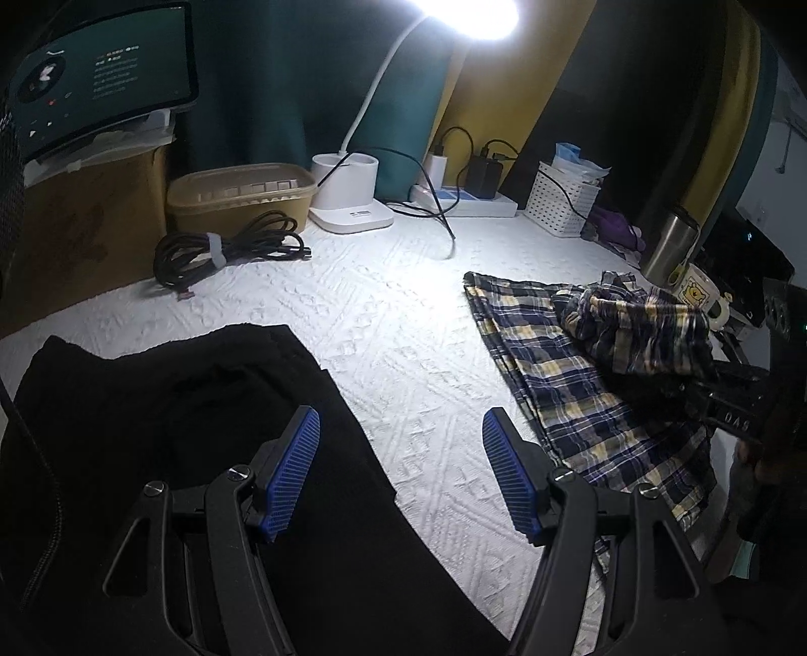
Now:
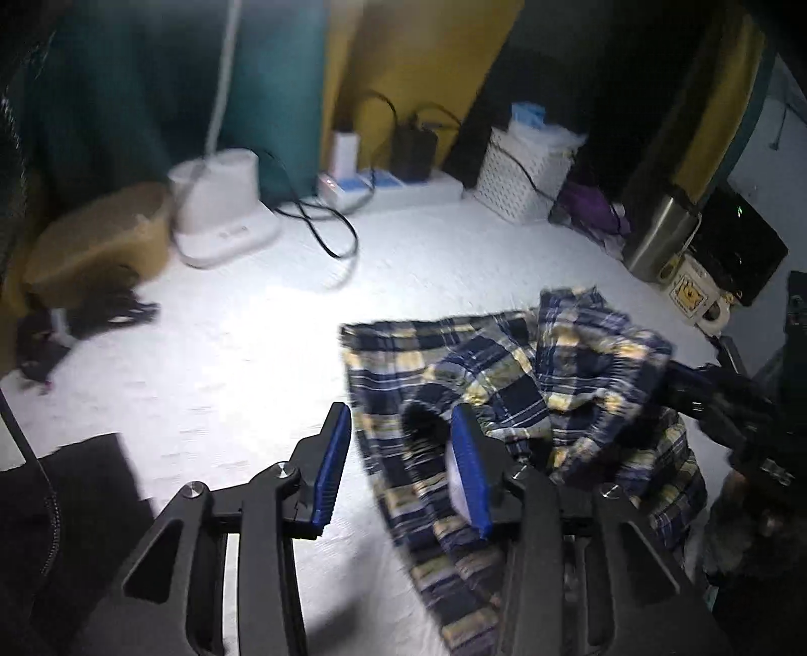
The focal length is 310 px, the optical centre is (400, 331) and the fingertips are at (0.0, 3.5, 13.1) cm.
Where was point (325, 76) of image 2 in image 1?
[438, 107]
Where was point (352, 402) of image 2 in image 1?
[479, 318]
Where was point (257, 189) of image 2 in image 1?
[374, 188]
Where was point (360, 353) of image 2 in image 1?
[481, 289]
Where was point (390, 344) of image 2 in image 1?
[496, 289]
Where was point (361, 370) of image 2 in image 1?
[485, 297]
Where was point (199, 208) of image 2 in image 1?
[336, 189]
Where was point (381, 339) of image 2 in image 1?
[491, 285]
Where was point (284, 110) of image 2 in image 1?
[405, 129]
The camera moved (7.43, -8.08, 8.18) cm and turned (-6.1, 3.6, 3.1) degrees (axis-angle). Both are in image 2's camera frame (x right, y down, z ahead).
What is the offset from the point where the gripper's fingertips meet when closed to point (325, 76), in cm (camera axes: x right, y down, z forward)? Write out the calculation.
Same point in image 1: (438, 107)
Lens distortion: too large to triangulate
Depth by eye ≈ 19.0 cm
Right of the camera ≈ -6.4 cm
Down from the camera ≈ -21.6 cm
From the fingertips = (right, down, depth) − fingertips = (-6.4, -21.6, 19.0) − (0.0, 3.5, 13.1) = (-6.4, -25.1, 5.9) cm
If I closed now, would that point be between the fingertips? no
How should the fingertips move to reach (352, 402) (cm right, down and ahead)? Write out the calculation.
Same point in image 1: (479, 318)
Lens distortion: small
With the camera's turn undone = (479, 318) rotated by (6.1, -3.6, -3.1) degrees = (458, 281)
Parallax in y = 281 − 402 = -121 px
Pixels from centre = 281 − 331 = -50 px
Depth = (focal length × move down − pixels from centre × move ahead) / parallax = (310 × (-8.08) − (-50) × 8.18) / (-121) = (-2504.8 − (-409)) / (-121) = -2095.8 / (-121) = 17.3 cm
Right of the camera = (x − centre x) × depth / focal length = (352 − 400) × 17.3 / 310 = -2.7 cm
Down from the camera = (y − centre y) × depth / focal length = (402 − 331) × 17.3 / 310 = 4.0 cm
From the fingertips = (right, down, depth) − fingertips = (-2.7, 4.0, 17.3) − (0.0, 3.5, 13.1) = (-2.7, 0.5, 4.2) cm
If I closed now, would that point be between the fingertips? no
